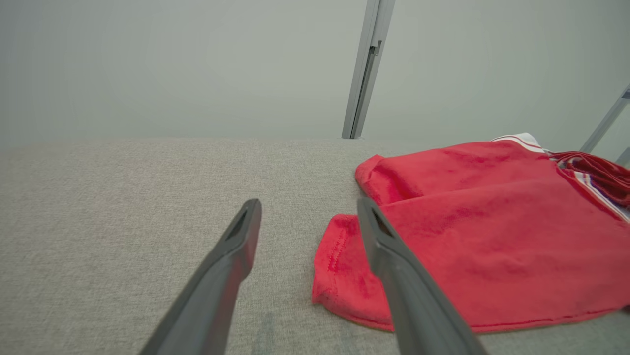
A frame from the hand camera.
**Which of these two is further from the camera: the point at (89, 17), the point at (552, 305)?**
the point at (89, 17)

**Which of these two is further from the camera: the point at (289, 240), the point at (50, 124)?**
the point at (50, 124)

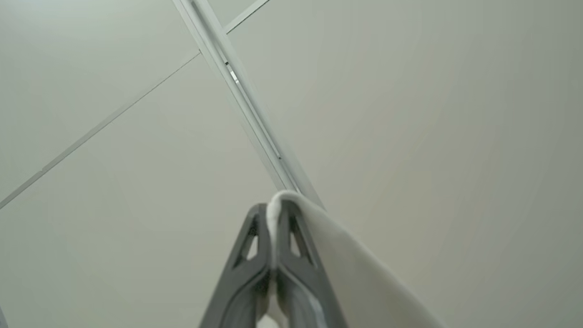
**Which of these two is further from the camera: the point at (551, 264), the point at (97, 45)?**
the point at (97, 45)

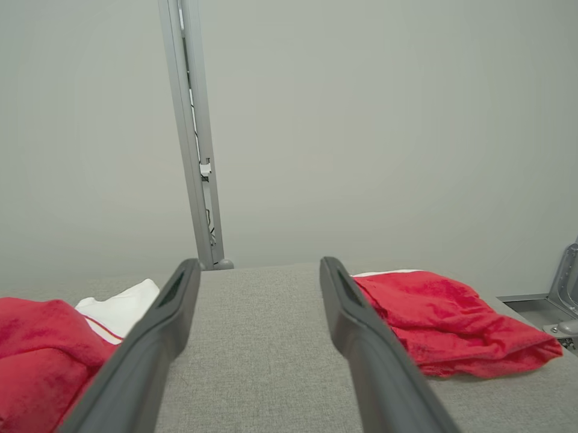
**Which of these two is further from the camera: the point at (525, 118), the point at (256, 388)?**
the point at (525, 118)

